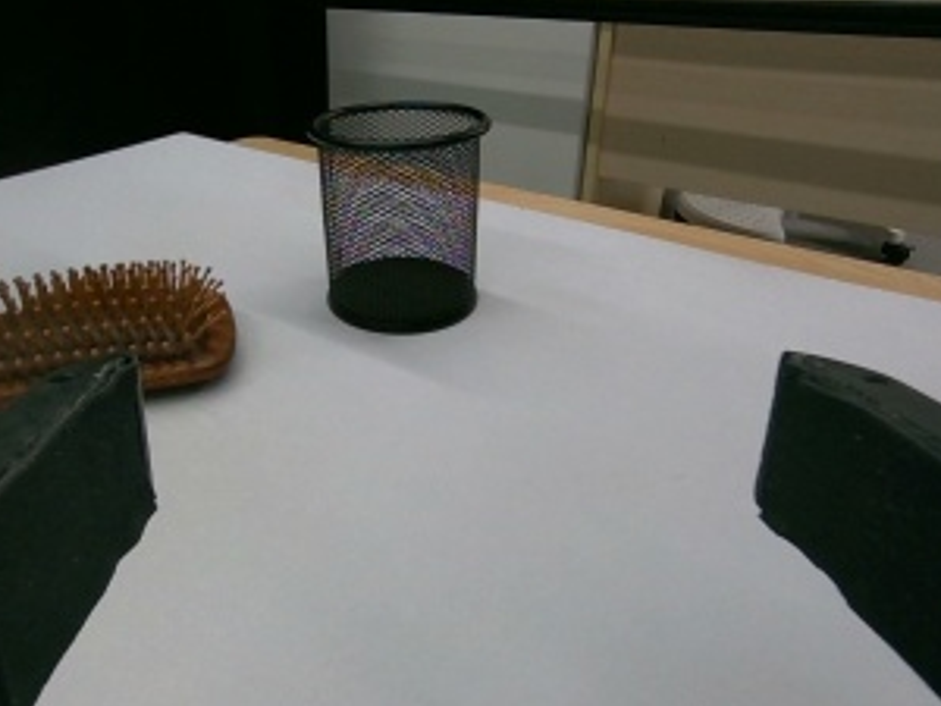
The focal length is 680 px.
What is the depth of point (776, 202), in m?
1.352
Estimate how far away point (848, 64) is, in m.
1.176
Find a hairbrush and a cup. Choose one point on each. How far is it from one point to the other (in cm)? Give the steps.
Hairbrush: pixel (145, 312), depth ≈ 33.1 cm
Cup: pixel (399, 149), depth ≈ 30.1 cm
Difference in the image plane ≈ 14.2 cm
Depth difference = 33.1 - 30.1 = 3.0 cm
Total distance = √(difference in the image plane² + depth difference²) = √(14.2² + 3.0²) = 14.5 cm
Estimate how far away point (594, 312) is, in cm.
36.6
